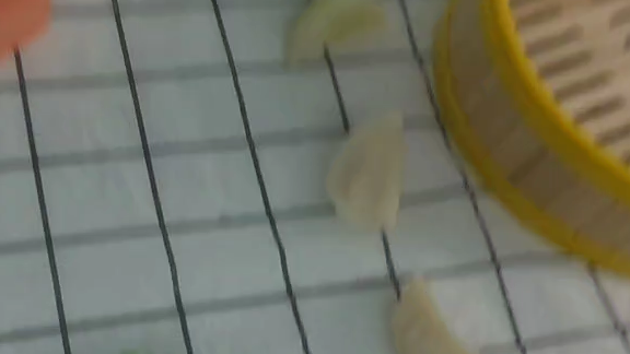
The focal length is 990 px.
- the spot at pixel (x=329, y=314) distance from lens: 432 millimetres.
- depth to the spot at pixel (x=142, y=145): 450 millimetres.
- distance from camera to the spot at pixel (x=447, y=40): 495 millimetres.
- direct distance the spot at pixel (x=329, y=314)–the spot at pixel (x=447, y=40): 152 millimetres.
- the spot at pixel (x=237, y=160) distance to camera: 460 millimetres.
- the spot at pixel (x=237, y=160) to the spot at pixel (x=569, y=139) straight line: 145 millimetres.
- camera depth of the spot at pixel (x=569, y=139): 417 millimetres.
